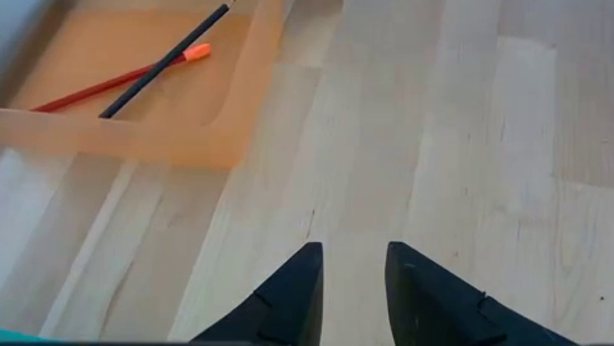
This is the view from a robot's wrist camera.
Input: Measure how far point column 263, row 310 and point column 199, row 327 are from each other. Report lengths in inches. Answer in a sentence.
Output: Going straight from point column 263, row 310 to point column 199, row 327 covers 9.1 inches.
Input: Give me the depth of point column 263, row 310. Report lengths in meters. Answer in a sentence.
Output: The camera is separated from point column 263, row 310 by 0.069 meters.
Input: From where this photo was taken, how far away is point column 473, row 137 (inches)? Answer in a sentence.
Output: Along the camera's viewing axis, point column 473, row 137 is 12.4 inches out.
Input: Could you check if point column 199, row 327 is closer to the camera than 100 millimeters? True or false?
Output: False
